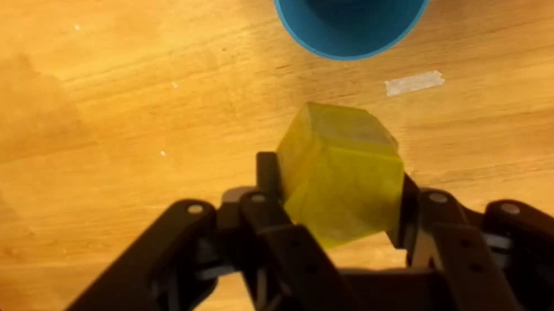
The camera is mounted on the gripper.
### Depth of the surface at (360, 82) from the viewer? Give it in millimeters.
Approximately 312 millimeters.

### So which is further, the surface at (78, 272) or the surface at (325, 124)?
I'd go with the surface at (78, 272).

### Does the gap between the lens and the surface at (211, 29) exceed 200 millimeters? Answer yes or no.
Yes.

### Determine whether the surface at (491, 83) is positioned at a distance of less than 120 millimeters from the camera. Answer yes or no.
No.

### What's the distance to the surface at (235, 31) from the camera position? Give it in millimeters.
Estimated at 303 millimeters.

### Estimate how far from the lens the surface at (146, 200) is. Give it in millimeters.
The depth is 408 millimeters.

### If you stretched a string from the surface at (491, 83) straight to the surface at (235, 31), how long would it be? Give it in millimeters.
Somewhere around 189 millimeters.

